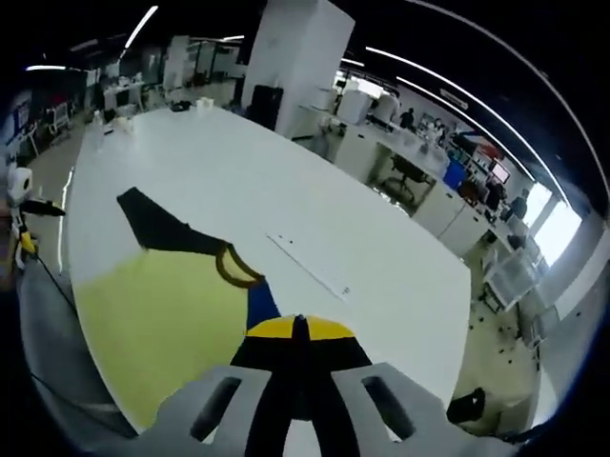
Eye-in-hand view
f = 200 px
Question: What's the difference between how far the point at (292, 58) is and how far the point at (362, 299) is from the camera in mm?
Answer: The point at (292, 58) sits 1497 mm further back.

Question: Checking: how far is the point at (362, 299) from the point at (383, 302) in mm?
Answer: It's about 67 mm.

Question: Depth to the point at (151, 105), please. [mm]
Answer: The point at (151, 105) sits about 3393 mm away.

